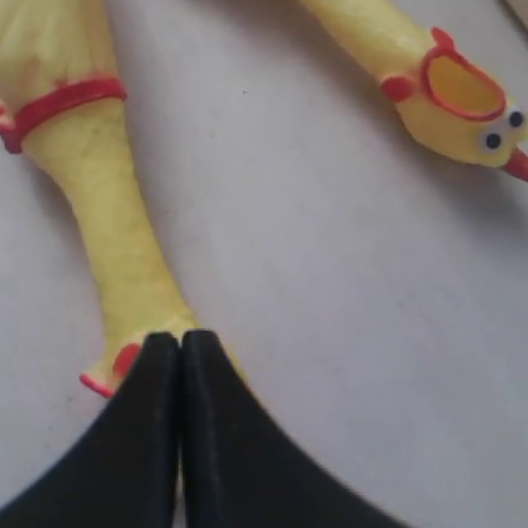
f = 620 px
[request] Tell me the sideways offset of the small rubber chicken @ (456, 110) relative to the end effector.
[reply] 11.0 centimetres right.
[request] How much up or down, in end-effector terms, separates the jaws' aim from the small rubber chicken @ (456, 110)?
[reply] 2.3 centimetres up.
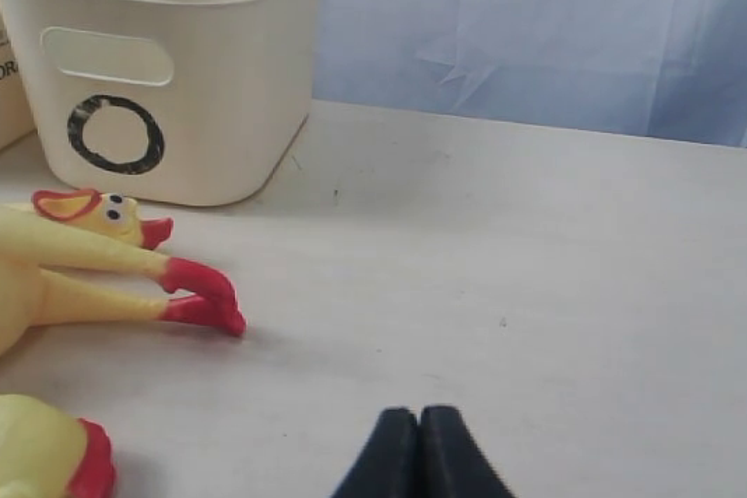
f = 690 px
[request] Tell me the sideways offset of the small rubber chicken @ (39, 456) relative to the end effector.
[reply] 14.7 centimetres left.
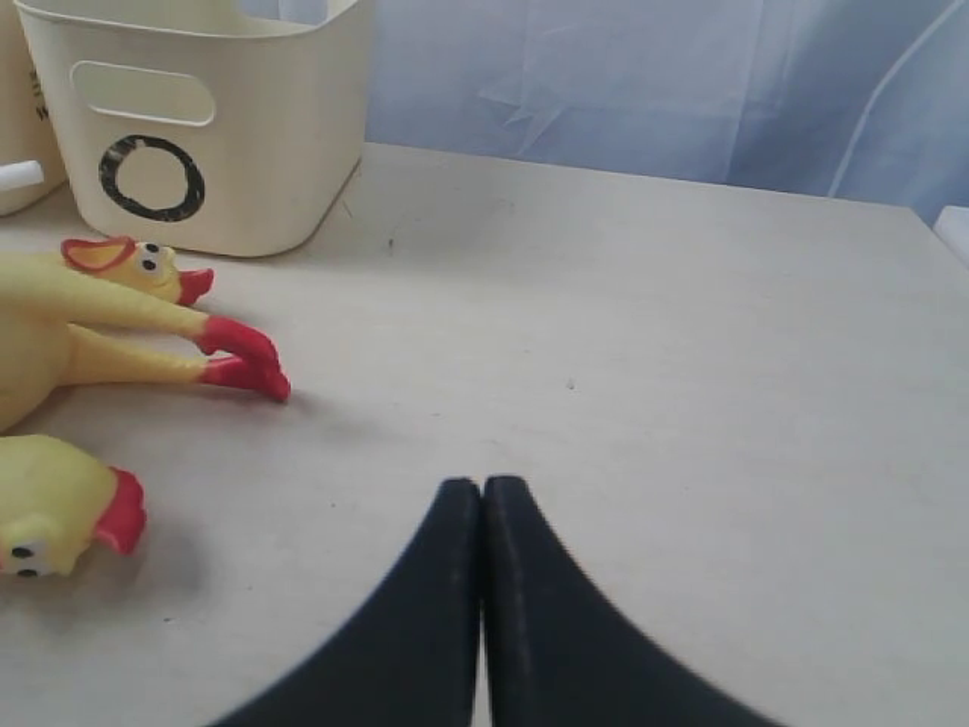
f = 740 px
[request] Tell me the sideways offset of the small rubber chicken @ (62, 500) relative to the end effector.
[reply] 15.3 centimetres left.
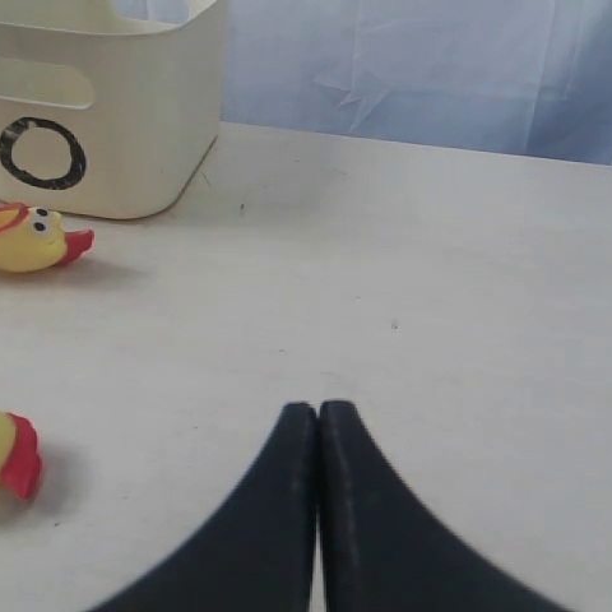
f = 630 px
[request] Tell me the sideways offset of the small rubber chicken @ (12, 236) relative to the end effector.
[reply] 18.7 centimetres left.
